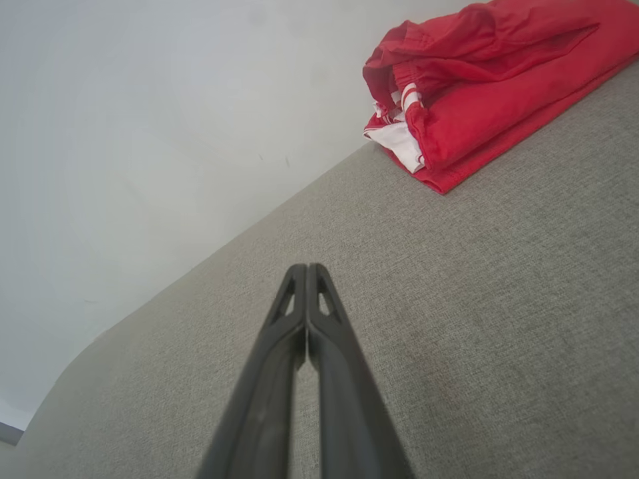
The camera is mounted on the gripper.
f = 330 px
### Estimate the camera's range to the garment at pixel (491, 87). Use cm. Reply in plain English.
That's 21.0 cm.

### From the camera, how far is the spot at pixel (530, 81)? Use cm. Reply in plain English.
Somewhere near 19.6 cm.

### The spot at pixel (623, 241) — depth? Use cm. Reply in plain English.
Its depth is about 13.2 cm.

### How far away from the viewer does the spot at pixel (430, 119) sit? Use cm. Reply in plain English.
Maybe 22.0 cm.

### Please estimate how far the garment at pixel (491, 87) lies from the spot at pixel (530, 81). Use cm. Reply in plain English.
Straight line: 2.2 cm.

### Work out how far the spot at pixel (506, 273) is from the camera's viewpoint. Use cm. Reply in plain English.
14.9 cm or so.

